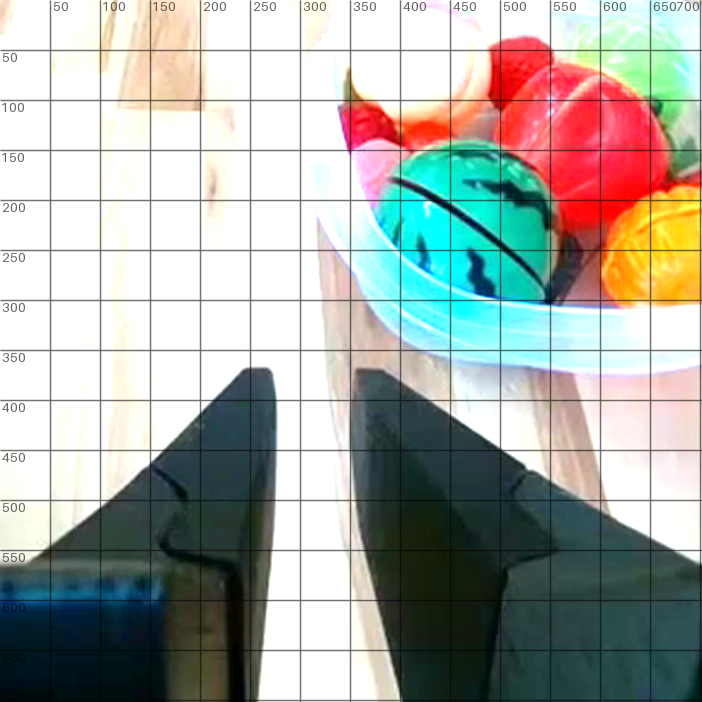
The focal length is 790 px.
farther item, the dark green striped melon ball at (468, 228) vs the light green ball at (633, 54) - The light green ball.
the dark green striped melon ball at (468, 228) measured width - 57 millimetres.
